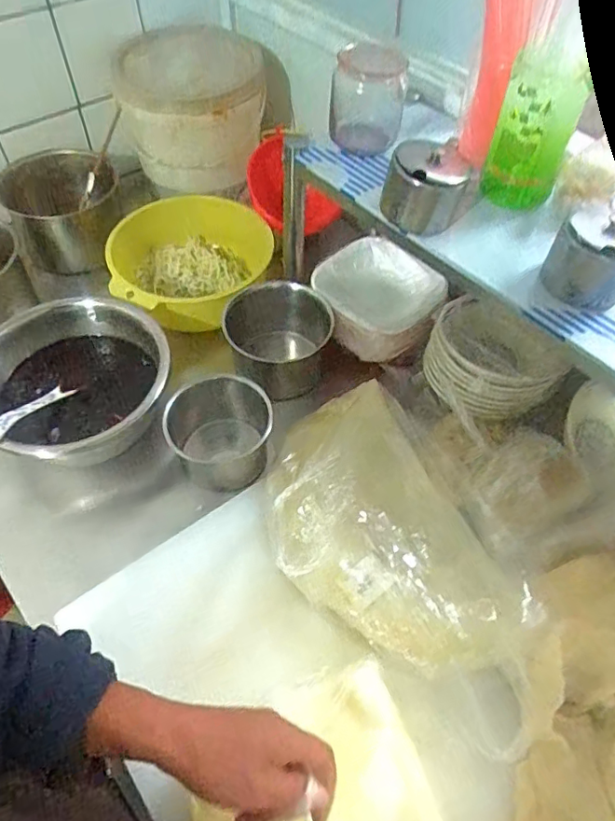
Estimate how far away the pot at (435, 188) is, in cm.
59.6
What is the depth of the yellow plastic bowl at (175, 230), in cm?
93.1
